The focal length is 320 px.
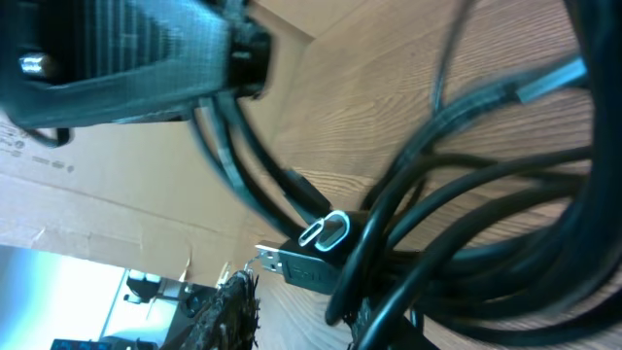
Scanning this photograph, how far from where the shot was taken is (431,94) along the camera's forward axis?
0.384 metres

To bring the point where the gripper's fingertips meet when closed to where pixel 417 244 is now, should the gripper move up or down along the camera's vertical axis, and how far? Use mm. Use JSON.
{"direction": "down", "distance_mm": 39}

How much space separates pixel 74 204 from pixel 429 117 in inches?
31.51

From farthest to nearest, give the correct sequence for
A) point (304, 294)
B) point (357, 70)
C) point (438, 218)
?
1. point (357, 70)
2. point (304, 294)
3. point (438, 218)

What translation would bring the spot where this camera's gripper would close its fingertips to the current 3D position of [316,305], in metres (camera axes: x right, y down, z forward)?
(0.012, 0.154, 0.354)

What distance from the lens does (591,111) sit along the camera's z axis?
226mm

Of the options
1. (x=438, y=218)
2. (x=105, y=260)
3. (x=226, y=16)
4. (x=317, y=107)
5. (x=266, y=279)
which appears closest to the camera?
(x=226, y=16)

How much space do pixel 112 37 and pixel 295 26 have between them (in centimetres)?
87.2

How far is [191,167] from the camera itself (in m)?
0.843

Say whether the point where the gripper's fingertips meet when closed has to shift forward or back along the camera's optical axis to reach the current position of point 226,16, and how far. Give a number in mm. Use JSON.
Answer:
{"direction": "back", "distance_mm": 25}

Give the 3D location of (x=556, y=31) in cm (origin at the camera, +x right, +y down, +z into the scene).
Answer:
(21.4, -12.3, 27.0)

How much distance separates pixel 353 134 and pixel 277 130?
433mm

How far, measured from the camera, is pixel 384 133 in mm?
444

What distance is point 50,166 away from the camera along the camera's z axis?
28.19 inches

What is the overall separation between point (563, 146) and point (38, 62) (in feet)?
1.002

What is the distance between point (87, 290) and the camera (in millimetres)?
3223

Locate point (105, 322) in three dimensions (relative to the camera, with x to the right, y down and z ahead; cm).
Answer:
(-212.8, 156.0, 327.3)

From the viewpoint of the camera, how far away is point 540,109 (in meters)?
0.259

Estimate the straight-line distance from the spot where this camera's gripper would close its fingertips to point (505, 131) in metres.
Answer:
0.266

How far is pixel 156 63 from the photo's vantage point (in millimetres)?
78

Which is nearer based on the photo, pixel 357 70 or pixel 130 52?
pixel 130 52

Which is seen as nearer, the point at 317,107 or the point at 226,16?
the point at 226,16

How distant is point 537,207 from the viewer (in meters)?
0.235

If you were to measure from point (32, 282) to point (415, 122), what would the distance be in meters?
4.000

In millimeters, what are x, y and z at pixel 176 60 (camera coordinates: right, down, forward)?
(-32, -27, 75)

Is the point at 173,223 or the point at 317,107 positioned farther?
the point at 173,223

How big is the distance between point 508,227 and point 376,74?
344 mm
